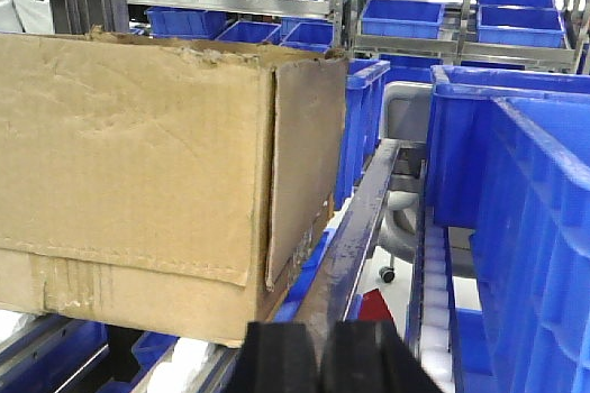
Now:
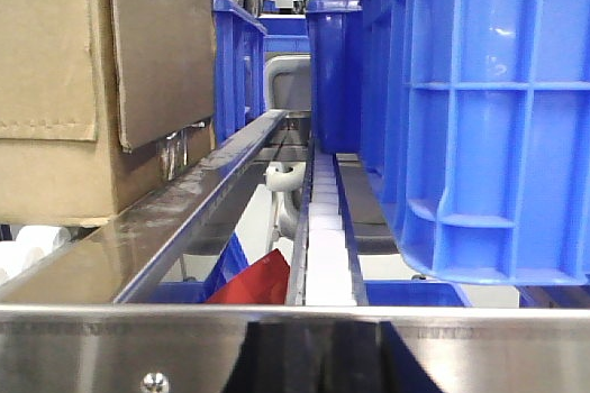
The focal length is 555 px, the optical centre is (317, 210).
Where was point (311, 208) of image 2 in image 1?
[423, 341]
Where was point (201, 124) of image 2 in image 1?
[325, 203]
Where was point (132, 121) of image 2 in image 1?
[276, 263]
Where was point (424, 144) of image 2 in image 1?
[544, 375]
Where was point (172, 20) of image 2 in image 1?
[317, 136]
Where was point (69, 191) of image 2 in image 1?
[218, 319]
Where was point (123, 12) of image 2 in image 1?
[281, 176]
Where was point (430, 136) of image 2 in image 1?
[552, 378]
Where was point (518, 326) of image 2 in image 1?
out of view
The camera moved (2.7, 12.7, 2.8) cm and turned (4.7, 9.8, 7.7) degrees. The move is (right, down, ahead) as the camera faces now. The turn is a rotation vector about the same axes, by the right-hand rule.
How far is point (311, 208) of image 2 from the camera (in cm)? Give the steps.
Match in image 1: (423, 341)
Lens distortion: small
Corrected for the turn = (423, 341) rotated by (-4.7, -9.8, -7.7) degrees = (348, 378)
Parallax in y = 378 − 208 = 170 px
Pixels from centre = 378 − 210 = 168 px
Depth = (focal length × move down − pixels from centre × move ahead) ÷ parallax = (555 × 12.7 − 168 × 2.8) ÷ 170 = (7048.5 − 470.4) ÷ 170 = 6578.1 ÷ 170 = 38.7 cm
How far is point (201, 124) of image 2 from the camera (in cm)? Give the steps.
Match in image 1: (325, 203)
Lens distortion: small
Corrected for the turn = (325, 203) rotated by (-4.7, -9.8, -7.7) degrees = (232, 254)
Parallax in y = 254 − 124 = 130 px
Pixels from centre = 254 − 210 = 44 px
Depth = (focal length × move down − pixels from centre × move ahead) ÷ parallax = (555 × 12.7 − 44 × 2.8) ÷ 130 = (7048.5 − 123.2) ÷ 130 = 6925.3 ÷ 130 = 53.3 cm
